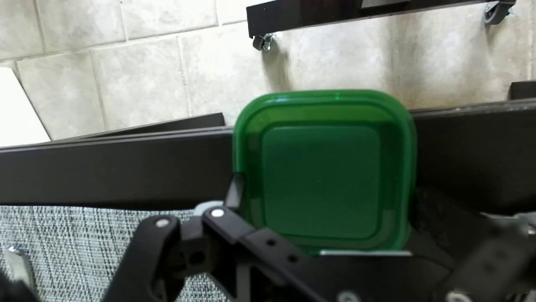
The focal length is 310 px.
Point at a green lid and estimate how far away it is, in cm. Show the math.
Pixel: (324, 143)
Endpoints: (242, 174), (414, 169)
Span in pixels = √((414 − 242)² + (174 − 169)²) = 172 px
Physical span ≈ 8.2 cm
Distance from the camera = focal length × physical span ÷ span in pixels = 310 × 8.2 ÷ 172 = 14.8 cm
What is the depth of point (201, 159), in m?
0.166
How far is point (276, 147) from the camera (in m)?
0.154
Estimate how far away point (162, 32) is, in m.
0.921
